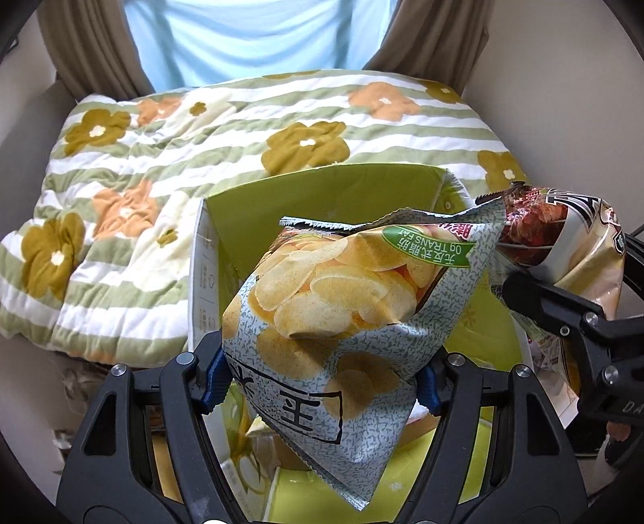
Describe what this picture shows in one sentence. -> Two black gripper arms hold snack packets, one of them a pale bag with potato chips pictured on it over an open green box, with a striped, flower-patterned quilt and brown curtains behind.
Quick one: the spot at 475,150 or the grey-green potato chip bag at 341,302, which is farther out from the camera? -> the spot at 475,150
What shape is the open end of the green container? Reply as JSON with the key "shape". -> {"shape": "rectangular"}
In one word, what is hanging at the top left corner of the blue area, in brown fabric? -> Curtain
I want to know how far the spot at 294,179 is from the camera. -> about 21.6 cm
